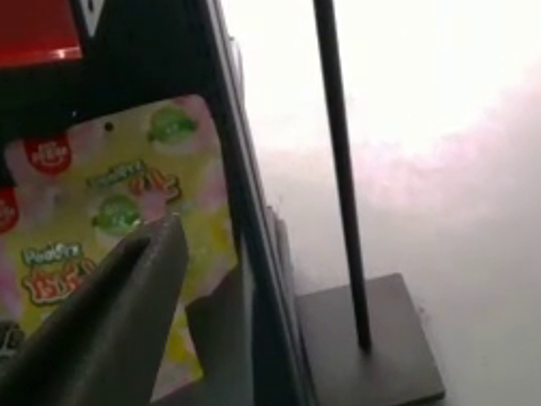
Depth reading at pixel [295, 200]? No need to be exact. 1.6m.
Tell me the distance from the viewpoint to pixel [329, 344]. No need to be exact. 1.3m.
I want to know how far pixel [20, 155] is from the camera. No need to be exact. 0.6m.
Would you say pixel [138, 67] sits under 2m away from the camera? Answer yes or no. Yes.
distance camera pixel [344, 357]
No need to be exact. 1.2m.
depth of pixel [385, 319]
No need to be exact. 1.3m.
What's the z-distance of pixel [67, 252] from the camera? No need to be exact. 0.6m.
